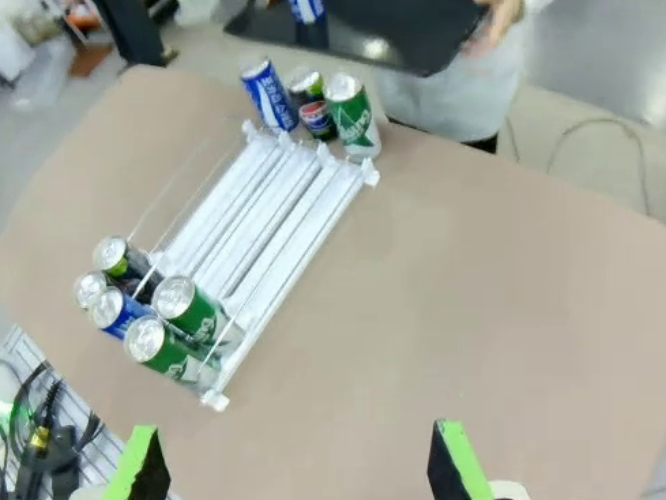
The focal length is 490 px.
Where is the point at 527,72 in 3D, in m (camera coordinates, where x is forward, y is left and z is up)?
(1.877, -0.813, 0.742)

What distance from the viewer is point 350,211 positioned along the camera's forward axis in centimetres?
66.6

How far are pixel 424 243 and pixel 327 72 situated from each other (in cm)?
172.0

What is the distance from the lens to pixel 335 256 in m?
0.639

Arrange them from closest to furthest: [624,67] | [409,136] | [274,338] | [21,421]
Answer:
[274,338]
[409,136]
[21,421]
[624,67]

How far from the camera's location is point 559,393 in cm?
48.3

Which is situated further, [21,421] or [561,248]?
[21,421]

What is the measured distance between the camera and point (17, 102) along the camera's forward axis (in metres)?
2.716

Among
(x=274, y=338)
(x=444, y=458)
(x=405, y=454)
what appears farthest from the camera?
(x=274, y=338)

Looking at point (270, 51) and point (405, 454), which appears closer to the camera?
point (405, 454)

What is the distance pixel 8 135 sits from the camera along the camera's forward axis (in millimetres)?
2902

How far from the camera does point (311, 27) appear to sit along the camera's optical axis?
0.710 meters

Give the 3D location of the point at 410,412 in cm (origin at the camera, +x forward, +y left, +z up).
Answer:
(51.9, -8.6, -17.6)

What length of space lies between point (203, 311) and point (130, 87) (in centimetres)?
70.9

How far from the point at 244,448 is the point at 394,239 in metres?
0.319

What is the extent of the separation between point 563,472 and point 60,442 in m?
0.821

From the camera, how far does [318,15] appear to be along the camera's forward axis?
71.5 centimetres

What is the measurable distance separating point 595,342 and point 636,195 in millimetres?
1290

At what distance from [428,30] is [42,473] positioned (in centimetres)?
97.4

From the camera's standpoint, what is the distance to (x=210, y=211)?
2.391ft

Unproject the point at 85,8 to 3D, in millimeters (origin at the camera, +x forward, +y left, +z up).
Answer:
(2753, 1622, 1636)

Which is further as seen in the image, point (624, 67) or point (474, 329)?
point (624, 67)

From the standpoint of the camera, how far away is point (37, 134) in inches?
108.11
